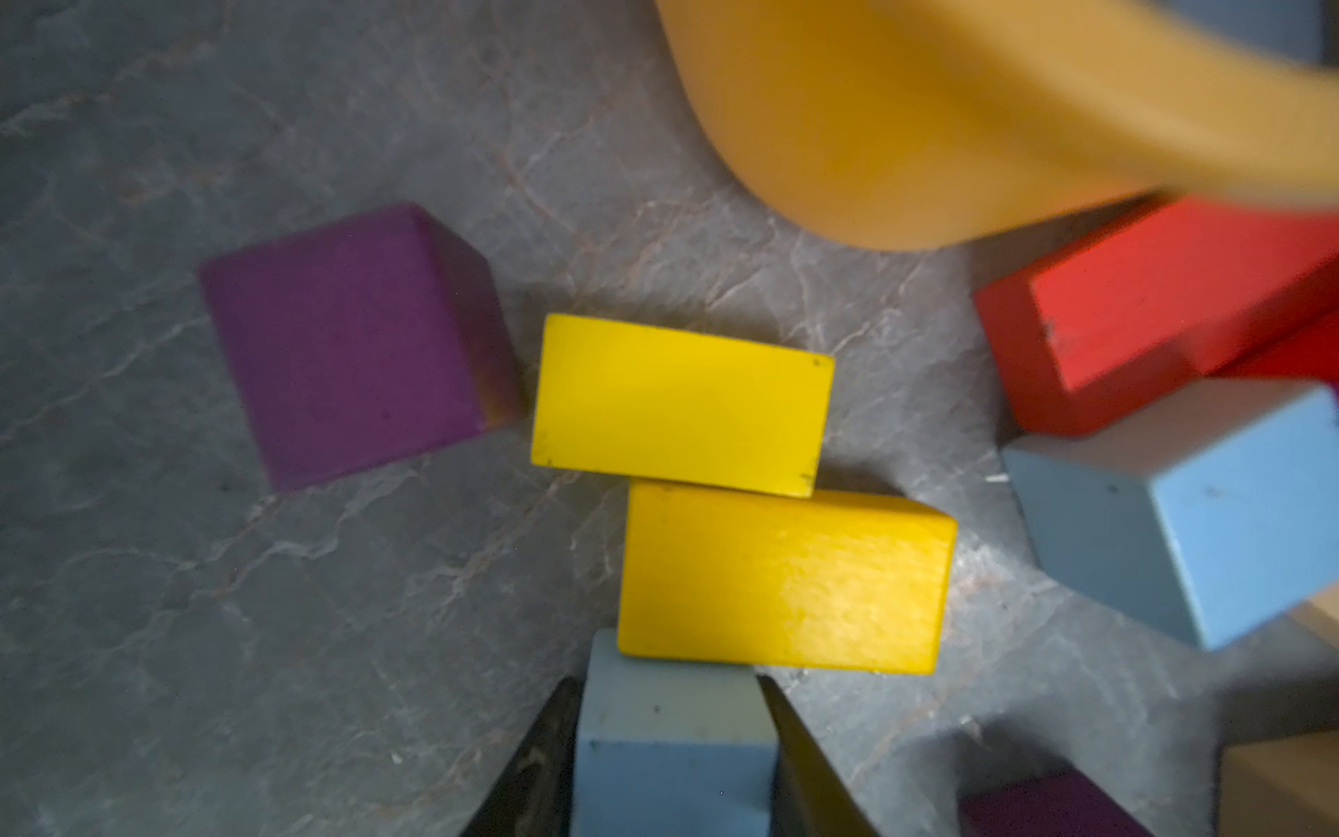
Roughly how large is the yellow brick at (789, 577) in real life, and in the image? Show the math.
True span: about 5.9 cm
Endpoints: (624, 566), (948, 588)
Span in the image = sqrt((948 - 624)^2 + (588 - 566)^2) = 325 px
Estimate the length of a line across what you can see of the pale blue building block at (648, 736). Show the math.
True span: about 3.1 cm
Endpoints: (575, 731), (779, 747)
Span in the image = sqrt((779 - 575)^2 + (747 - 731)^2) = 205 px
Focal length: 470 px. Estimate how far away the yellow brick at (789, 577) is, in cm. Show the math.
Depth = focal length * true span / span in the image = 470 * 5.9 / 325 = 8.5 cm
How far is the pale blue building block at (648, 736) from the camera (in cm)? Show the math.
Depth = focal length * true span / span in the image = 470 * 3.1 / 205 = 7.1 cm
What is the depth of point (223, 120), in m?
0.083
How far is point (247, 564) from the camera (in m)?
0.090
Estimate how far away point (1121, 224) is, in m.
0.083
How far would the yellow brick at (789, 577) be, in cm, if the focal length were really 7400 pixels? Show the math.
Depth = focal length * true span / span in the image = 7400 * 5.9 / 325 = 134.3 cm
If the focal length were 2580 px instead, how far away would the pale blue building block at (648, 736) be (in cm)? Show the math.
Depth = focal length * true span / span in the image = 2580 * 3.1 / 205 = 39.0 cm
